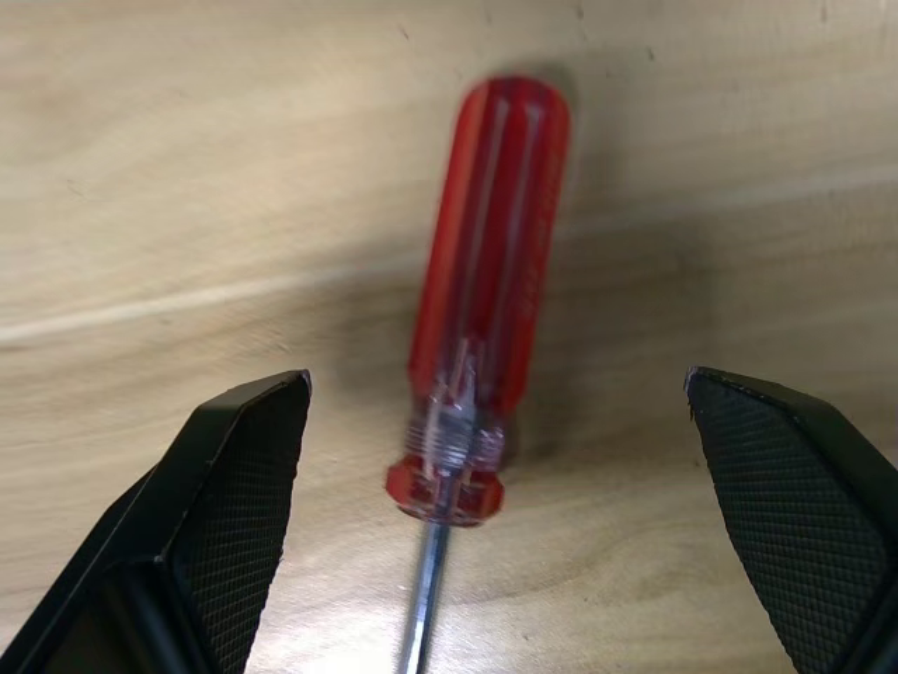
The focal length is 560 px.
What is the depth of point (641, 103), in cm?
12.4
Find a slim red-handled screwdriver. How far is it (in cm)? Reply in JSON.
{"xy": [472, 344], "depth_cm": 10.7}
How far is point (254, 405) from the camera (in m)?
0.078
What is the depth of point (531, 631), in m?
0.116
